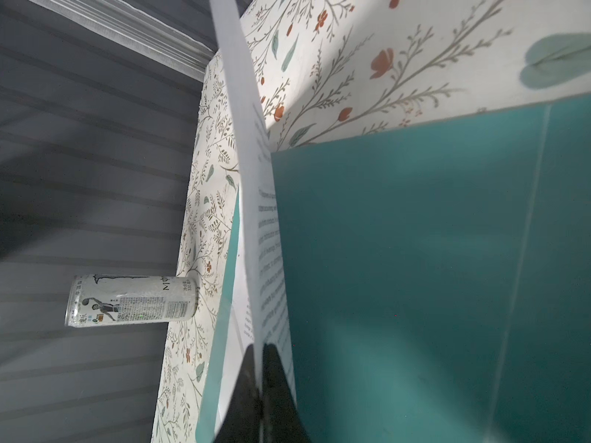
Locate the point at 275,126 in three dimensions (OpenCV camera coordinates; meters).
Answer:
(-0.021, -0.086, 0.237)

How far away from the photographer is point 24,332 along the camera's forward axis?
337mm

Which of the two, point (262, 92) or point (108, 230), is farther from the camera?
point (108, 230)

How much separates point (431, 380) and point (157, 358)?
0.52 metres

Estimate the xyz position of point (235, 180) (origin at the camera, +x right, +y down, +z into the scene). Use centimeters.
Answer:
(-7.4, -4.6, 29.3)

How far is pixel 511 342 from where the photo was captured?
0.322ft

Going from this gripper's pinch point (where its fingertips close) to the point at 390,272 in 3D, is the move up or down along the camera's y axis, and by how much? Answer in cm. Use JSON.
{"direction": "up", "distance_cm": 2.4}

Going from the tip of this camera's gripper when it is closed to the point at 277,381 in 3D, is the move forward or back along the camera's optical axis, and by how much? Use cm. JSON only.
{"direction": "back", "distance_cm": 2.1}

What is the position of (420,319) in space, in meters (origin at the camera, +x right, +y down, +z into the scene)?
(0.054, 0.041, 0.120)

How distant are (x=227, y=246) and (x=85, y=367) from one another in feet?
1.20

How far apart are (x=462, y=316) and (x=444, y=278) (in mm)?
14

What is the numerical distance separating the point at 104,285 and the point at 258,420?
0.30 meters

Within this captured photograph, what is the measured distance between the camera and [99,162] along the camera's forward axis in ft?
1.28

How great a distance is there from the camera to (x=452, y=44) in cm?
12.6

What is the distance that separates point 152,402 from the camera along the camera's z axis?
46.3cm

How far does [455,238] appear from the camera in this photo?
11.4 cm

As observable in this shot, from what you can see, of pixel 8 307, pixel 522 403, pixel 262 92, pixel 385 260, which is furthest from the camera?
pixel 8 307

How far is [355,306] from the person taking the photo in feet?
0.48

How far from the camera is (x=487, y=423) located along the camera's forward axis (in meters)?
0.10

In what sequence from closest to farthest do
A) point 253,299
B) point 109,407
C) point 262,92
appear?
point 253,299 < point 262,92 < point 109,407

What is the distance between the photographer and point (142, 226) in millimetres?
438

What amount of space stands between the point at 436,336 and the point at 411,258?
32 millimetres

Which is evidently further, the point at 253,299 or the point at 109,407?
the point at 109,407

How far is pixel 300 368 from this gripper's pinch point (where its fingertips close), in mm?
91

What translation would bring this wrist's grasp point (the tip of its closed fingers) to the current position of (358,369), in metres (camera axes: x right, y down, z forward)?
(0.046, 0.025, 0.046)

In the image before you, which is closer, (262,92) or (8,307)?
(262,92)
